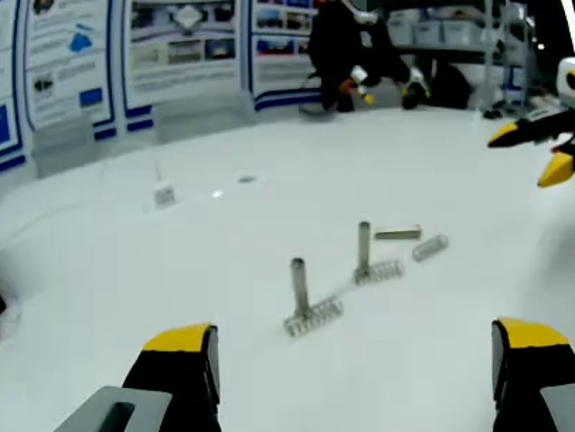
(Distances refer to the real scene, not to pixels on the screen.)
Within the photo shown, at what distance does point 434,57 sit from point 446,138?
2138 mm

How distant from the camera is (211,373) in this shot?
92 mm

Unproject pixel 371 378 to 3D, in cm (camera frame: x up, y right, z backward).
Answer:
(-12.0, 5.5, -19.0)

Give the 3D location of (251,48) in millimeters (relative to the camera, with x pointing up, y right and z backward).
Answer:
(1298, -339, -2111)

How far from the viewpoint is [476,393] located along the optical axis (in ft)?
0.51

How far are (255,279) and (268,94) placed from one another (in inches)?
90.88

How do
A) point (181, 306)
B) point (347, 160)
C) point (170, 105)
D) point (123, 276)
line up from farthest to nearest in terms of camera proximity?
point (170, 105) → point (347, 160) → point (123, 276) → point (181, 306)

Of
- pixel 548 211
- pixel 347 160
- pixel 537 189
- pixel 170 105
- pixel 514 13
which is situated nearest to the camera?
pixel 548 211

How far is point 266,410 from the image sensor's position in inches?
6.97

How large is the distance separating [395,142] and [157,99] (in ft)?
5.77

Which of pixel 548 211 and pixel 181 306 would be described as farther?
pixel 548 211

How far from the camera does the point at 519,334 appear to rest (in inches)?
2.94

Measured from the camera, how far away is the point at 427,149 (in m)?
0.73

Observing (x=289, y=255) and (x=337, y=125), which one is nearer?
(x=289, y=255)

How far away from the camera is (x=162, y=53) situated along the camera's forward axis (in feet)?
5.79

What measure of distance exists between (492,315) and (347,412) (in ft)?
0.52

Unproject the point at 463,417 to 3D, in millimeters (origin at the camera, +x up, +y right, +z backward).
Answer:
(-140, 106, -142)

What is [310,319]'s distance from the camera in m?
0.25

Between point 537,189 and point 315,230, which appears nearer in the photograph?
point 315,230

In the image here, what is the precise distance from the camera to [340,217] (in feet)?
1.37

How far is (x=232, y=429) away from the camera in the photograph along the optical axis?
0.534 ft

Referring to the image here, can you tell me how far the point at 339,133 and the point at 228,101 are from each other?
0.49m

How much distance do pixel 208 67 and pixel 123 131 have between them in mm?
777
